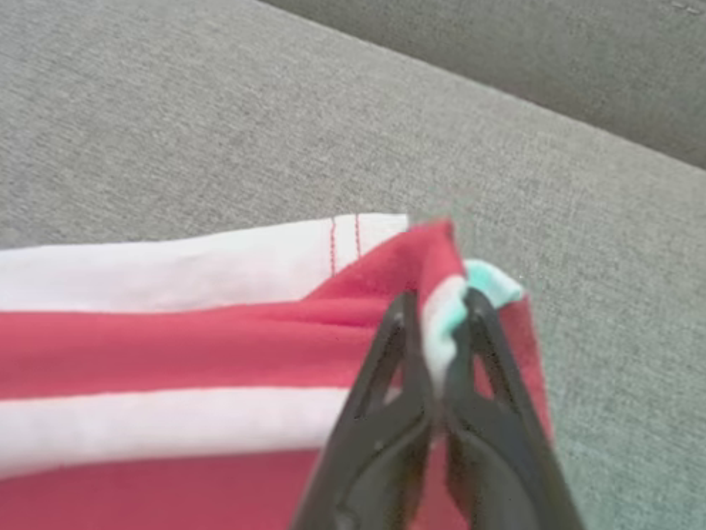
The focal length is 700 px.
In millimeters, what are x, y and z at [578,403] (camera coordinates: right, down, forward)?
(47, 29, 141)

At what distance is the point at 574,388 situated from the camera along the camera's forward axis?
0.14 metres

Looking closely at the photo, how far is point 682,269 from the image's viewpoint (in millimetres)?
165

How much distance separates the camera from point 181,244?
0.512ft

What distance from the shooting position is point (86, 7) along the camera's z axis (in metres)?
0.20

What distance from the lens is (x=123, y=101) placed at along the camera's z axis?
0.594 feet

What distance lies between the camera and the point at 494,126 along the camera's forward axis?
191mm

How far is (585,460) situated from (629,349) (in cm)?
2.9

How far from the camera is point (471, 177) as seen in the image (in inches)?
7.04

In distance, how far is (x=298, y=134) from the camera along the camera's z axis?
18.2cm

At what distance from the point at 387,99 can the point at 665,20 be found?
14.7 centimetres

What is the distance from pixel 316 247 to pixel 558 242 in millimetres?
59

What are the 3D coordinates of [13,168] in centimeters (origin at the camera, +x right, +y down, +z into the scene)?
(-7.7, -2.2, 16.8)

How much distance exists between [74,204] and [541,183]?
0.11m

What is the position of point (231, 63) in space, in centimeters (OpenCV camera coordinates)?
(-3.2, -5.4, 19.1)

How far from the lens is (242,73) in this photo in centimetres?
19.0
